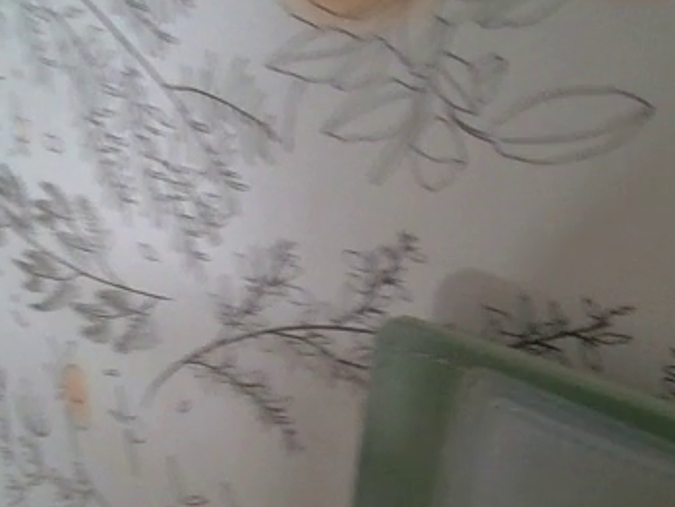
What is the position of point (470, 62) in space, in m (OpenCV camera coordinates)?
(0.017, -0.025, 0.103)

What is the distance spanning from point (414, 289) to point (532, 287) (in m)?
0.019

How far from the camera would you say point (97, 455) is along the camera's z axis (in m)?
0.189

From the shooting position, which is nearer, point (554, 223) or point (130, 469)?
point (554, 223)

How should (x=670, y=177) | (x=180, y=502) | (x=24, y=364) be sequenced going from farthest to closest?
(x=24, y=364), (x=180, y=502), (x=670, y=177)

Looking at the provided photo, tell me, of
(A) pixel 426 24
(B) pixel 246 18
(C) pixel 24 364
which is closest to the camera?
(A) pixel 426 24

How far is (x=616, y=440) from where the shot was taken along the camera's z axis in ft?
0.284

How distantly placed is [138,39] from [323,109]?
0.055 metres

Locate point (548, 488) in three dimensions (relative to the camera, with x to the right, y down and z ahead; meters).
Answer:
(0.026, 0.030, 0.093)

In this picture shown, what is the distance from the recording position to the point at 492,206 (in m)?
0.103

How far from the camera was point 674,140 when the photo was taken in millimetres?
86

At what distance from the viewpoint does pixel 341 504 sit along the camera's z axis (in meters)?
0.128

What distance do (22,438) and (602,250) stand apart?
0.192 meters

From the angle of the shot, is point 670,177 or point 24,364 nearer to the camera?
point 670,177

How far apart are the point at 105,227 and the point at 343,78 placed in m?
0.080

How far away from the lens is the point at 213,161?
0.143 meters

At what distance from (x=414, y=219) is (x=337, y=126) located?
0.067ft

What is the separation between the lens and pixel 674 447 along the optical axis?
0.082 meters

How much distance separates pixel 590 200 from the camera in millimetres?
93

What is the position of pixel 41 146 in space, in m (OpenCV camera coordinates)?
(-0.075, -0.027, 0.191)

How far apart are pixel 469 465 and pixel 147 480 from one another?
3.82 inches

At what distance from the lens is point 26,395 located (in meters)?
0.217
